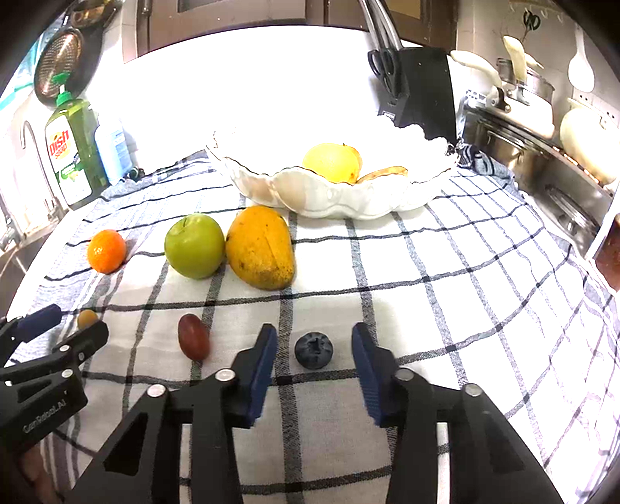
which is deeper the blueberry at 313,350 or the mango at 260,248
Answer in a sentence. The mango lies farther out.
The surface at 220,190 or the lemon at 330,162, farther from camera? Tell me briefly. The surface at 220,190, I'd say.
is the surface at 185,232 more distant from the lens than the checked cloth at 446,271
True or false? false
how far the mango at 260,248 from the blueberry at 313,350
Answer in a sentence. It's about 7.4 centimeters.
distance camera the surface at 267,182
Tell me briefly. Around 16.6 centimeters.
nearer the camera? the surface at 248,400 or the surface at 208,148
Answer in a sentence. The surface at 248,400 sits closer.
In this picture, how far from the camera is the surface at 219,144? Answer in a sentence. I'd estimate 23.6 centimeters.
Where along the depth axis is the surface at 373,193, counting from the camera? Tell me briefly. About 15.9 centimeters.
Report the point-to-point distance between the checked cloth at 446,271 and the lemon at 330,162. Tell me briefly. Around 14.2 centimeters.
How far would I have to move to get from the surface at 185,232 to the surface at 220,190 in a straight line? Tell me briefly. approx 14.7 centimeters
